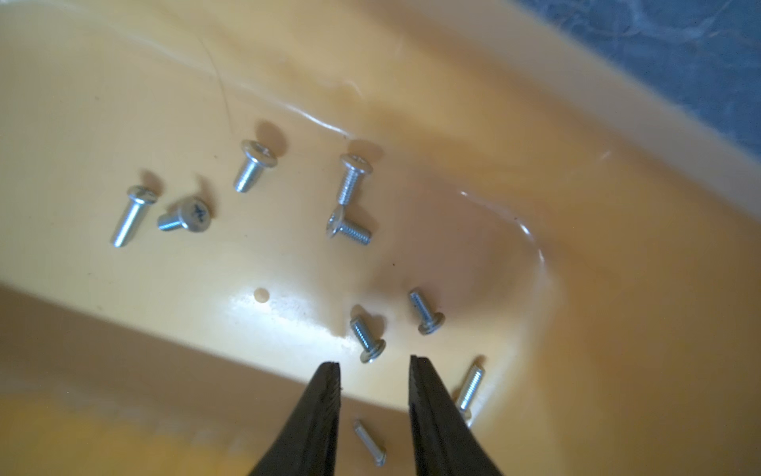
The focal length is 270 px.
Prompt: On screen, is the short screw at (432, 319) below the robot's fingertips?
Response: No.

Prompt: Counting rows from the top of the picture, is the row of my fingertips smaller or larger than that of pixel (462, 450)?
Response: Smaller.

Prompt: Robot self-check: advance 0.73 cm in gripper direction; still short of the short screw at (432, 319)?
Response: Yes.

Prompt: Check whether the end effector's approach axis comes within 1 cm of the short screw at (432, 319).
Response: No.

